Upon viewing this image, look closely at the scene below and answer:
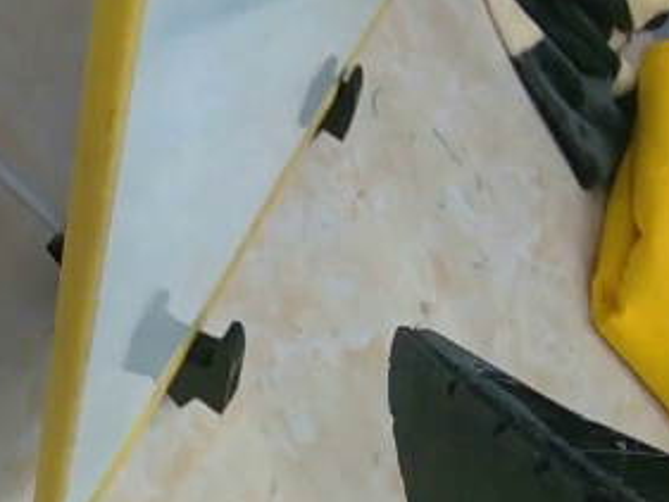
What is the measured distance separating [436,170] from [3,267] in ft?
0.883

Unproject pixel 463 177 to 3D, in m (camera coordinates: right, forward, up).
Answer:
(0.060, 0.539, 0.037)

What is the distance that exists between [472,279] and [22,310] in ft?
0.856

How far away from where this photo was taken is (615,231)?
2.053 feet

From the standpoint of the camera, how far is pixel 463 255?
51.1 cm

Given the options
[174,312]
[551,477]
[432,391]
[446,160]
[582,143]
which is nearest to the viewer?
[551,477]

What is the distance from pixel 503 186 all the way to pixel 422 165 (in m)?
0.072

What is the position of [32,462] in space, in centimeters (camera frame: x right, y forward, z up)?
(-8.6, 28.6, -6.1)

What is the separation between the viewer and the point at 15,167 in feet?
1.039

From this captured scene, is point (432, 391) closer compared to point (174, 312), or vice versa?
point (432, 391)

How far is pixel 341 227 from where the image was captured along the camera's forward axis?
444 mm

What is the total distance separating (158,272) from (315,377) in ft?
0.600

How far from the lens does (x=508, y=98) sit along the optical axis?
0.613 metres

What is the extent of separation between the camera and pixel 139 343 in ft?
0.763

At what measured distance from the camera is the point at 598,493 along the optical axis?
96 mm

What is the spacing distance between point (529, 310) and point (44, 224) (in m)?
0.293

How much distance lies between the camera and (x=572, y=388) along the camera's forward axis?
1.790 feet

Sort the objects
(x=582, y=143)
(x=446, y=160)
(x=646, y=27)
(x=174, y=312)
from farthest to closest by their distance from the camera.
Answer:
(x=646, y=27) → (x=582, y=143) → (x=446, y=160) → (x=174, y=312)

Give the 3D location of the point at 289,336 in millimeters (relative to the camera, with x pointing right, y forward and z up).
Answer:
(-18, 393, -32)

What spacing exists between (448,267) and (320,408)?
0.426 feet

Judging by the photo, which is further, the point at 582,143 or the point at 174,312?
the point at 582,143

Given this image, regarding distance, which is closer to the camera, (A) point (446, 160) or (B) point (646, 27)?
(A) point (446, 160)

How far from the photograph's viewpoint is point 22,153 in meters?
0.321
